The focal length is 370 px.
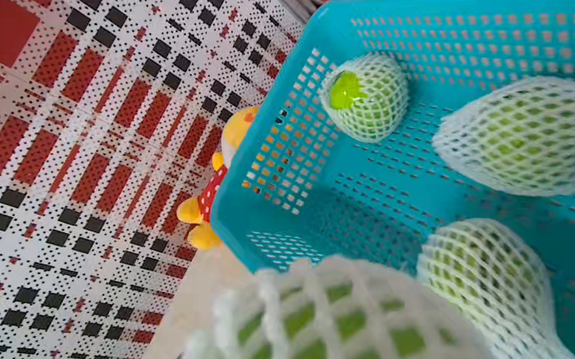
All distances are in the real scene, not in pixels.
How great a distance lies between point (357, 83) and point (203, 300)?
360 millimetres

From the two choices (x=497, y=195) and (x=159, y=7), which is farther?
(x=159, y=7)

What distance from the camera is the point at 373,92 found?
344 millimetres

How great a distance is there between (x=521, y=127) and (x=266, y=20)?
51.3 centimetres

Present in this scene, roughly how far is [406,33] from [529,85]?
5.25 inches

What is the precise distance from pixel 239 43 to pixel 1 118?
0.339 meters

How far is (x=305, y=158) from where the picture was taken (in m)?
0.433

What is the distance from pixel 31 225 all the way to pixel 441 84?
0.542 m

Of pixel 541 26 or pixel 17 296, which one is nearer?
pixel 541 26

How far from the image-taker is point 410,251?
1.085ft

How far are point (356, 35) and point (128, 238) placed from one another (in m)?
0.448

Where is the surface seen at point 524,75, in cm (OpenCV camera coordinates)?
(19.1, -7.8, 27.8)

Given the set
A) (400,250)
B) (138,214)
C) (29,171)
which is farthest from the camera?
(138,214)

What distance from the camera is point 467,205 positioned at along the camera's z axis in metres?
0.308

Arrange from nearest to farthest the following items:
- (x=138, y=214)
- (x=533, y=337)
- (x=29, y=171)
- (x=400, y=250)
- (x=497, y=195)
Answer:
(x=533, y=337), (x=497, y=195), (x=400, y=250), (x=29, y=171), (x=138, y=214)

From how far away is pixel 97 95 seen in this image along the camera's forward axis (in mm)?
535

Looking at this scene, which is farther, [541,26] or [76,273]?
[76,273]

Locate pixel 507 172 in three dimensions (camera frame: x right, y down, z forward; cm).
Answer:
(15.3, -0.5, 24.4)

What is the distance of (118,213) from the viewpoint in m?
0.589

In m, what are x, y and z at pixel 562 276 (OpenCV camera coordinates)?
(0.190, 0.062, 0.243)

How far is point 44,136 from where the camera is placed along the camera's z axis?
20.20 inches

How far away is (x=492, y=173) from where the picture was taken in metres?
0.255

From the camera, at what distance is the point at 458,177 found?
323mm
